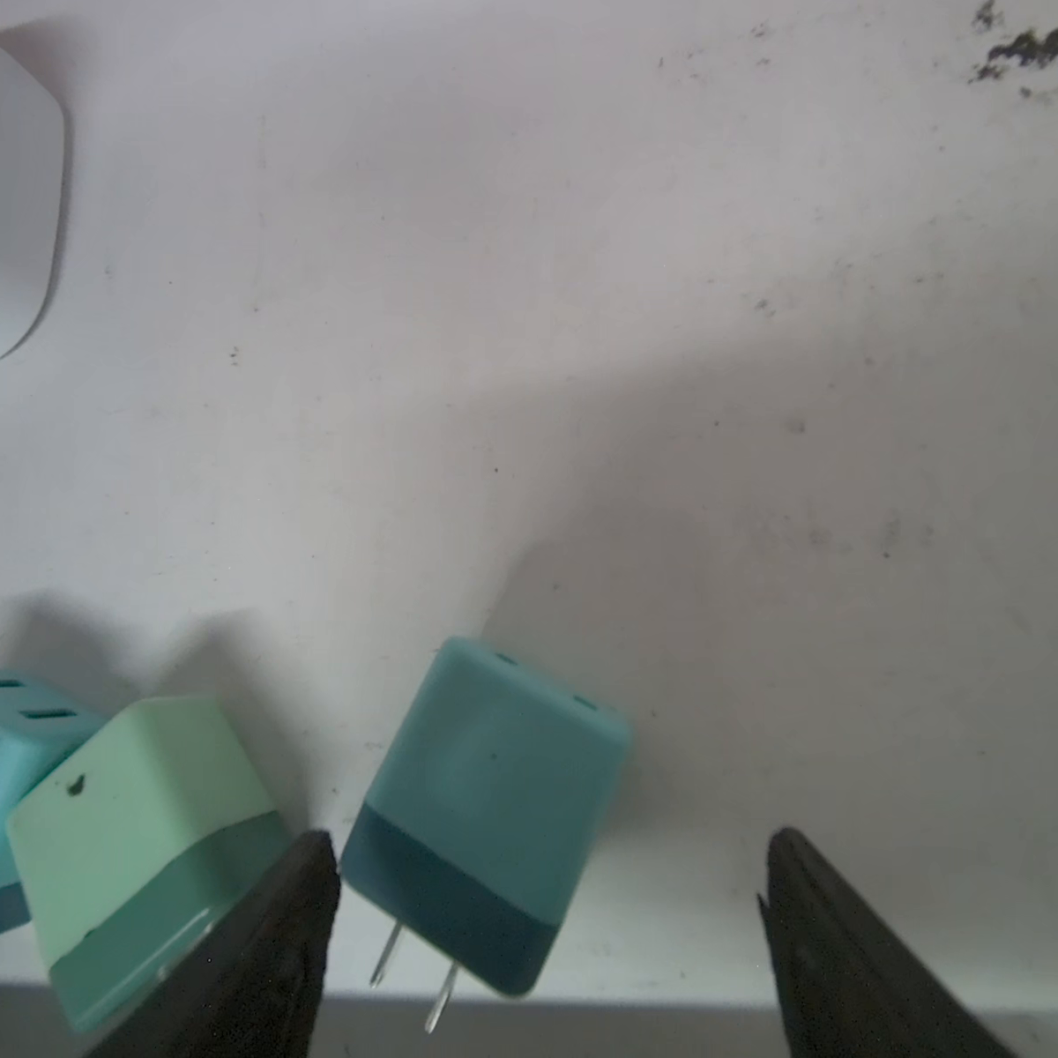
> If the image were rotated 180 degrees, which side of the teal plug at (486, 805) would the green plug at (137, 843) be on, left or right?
right
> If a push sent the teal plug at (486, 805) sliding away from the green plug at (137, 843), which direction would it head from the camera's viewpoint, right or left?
right
